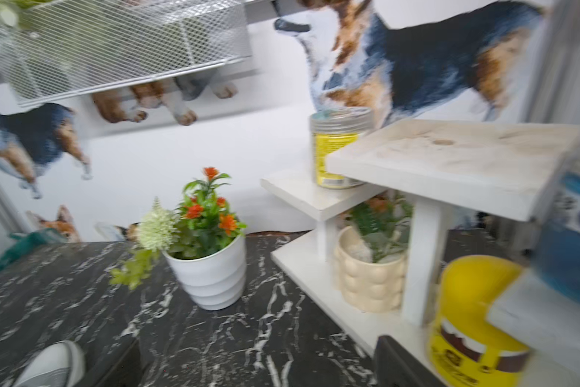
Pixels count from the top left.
Is the shoe less than 30 cm from where the fingers end? Yes or no?
no
Which way should I jog the tool to line it up with the yellow can at pixel (478, 357), left or right?
right
What forward distance along the gripper's axis separates the fingertips from the yellow can at pixel (478, 357)? Give it in centimetres.
8.0 cm
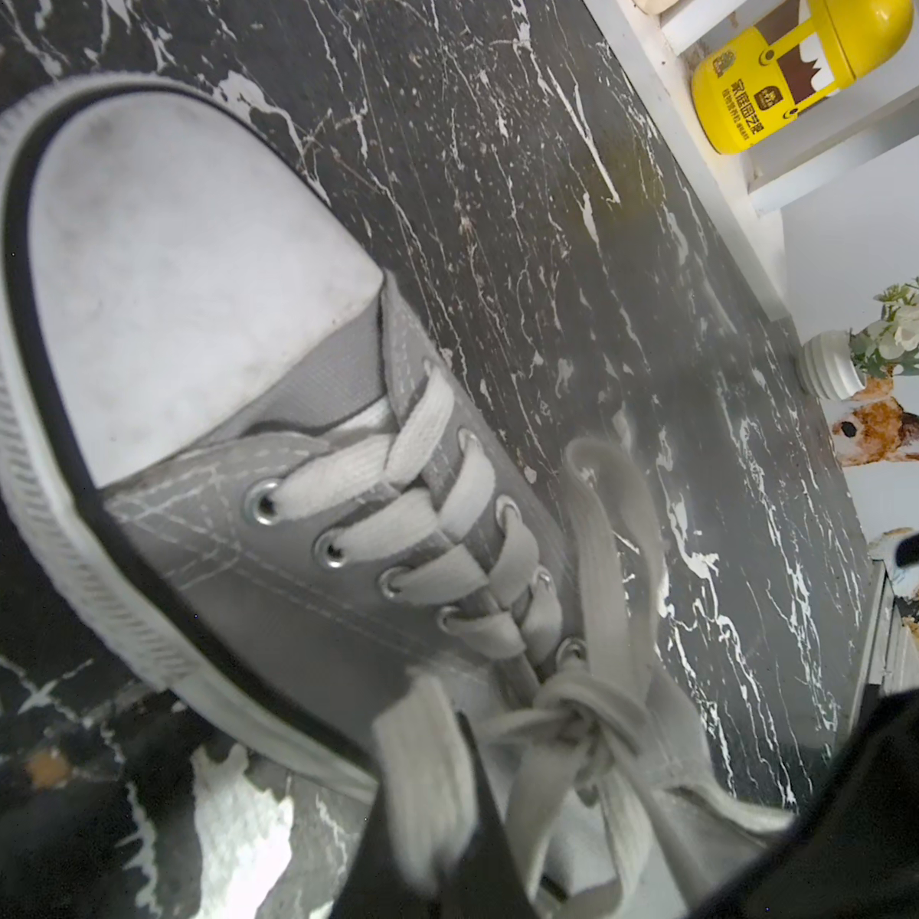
Is the shoe less than 2 cm from where the fingers end? Yes or no?
no
